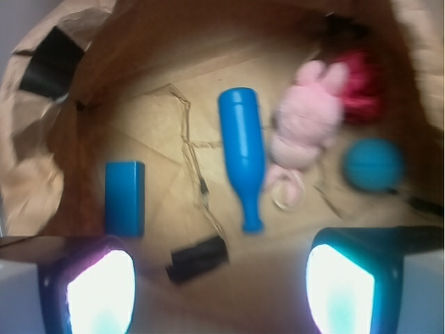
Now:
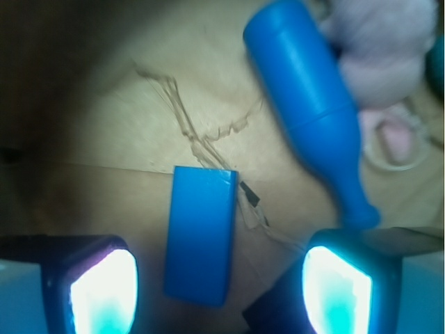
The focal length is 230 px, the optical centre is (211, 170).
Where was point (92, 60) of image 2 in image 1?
[147, 71]
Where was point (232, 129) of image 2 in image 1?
[210, 146]
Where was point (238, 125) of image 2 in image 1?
[214, 145]
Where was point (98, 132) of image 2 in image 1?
[134, 115]
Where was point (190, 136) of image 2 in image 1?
[184, 139]
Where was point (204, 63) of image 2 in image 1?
[210, 100]
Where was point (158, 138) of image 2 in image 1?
[166, 132]
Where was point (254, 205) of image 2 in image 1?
[202, 193]
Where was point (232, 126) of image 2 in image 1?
[210, 144]
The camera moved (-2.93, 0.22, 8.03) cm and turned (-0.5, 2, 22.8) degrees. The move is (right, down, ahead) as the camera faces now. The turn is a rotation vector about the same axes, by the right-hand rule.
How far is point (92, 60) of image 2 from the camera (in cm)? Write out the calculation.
Same point in image 1: (147, 71)
Lens distortion: too large to triangulate
Depth ≈ 13.4 cm
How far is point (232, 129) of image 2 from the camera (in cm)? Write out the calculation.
Same point in image 1: (210, 146)
Lens distortion: small
Without the rotation = (210, 146) rotated by (0.5, -2, -22.8) degrees = (193, 148)
Disparity in x = 193 - 232 = -39 px
Pixels from centre = 193 - 211 = -18 px
Depth = (focal length * move right - pixels from centre * move ahead) / disparity = (230 * (-2.93) - (-18) * 8.03) / (-39) = (-673.9 - (-144.54)) / (-39) = -529.36 / (-39) = 13.6 cm
